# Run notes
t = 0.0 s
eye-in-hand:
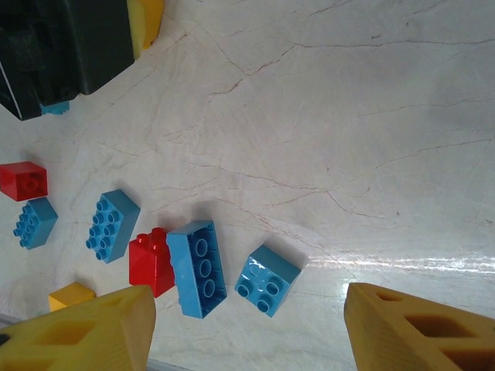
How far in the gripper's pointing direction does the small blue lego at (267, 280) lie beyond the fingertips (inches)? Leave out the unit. 3.1
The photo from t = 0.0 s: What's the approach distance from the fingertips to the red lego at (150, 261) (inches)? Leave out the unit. 4.4
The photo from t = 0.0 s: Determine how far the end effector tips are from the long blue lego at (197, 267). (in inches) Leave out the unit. 5.2
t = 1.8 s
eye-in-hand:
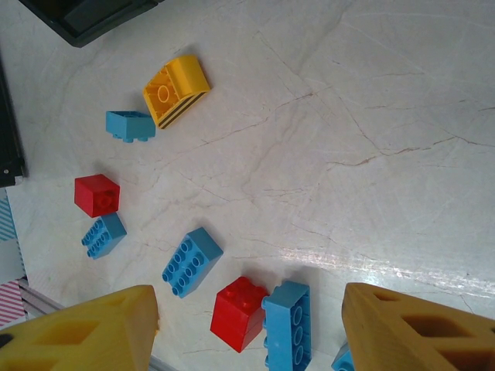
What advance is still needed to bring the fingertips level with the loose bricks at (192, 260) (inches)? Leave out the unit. 5.3
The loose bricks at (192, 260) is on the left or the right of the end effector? left
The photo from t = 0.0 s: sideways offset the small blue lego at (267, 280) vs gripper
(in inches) 0.5 right
